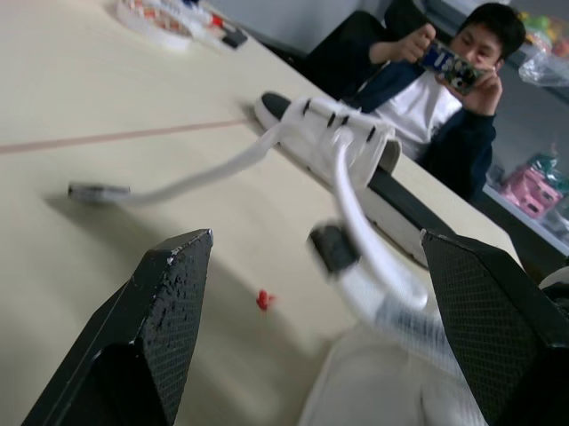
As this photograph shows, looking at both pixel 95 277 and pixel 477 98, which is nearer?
pixel 95 277

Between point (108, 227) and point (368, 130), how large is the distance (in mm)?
242

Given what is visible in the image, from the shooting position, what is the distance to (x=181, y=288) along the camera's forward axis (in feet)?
0.248

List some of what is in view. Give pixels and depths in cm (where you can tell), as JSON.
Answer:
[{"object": "loose strap", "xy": [179, 187]}, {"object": "seated person", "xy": [435, 98], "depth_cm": 106.5}]

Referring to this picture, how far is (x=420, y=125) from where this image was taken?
1050 mm

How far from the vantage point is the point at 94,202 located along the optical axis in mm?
174

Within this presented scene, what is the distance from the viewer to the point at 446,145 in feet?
3.200

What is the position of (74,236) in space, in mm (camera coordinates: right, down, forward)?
(-94, 11, 155)

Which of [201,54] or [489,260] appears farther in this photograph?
[201,54]

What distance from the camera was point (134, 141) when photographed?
228 millimetres

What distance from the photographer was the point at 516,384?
0.061 meters

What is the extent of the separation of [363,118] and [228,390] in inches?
10.53

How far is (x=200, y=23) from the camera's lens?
502 millimetres

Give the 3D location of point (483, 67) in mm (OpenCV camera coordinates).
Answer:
(500, -365, 871)

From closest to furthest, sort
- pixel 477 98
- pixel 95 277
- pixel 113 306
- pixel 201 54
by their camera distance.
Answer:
pixel 113 306 < pixel 95 277 < pixel 201 54 < pixel 477 98

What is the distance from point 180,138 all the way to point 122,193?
96mm

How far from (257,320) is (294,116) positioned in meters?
0.228

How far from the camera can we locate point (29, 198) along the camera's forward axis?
15.7 centimetres
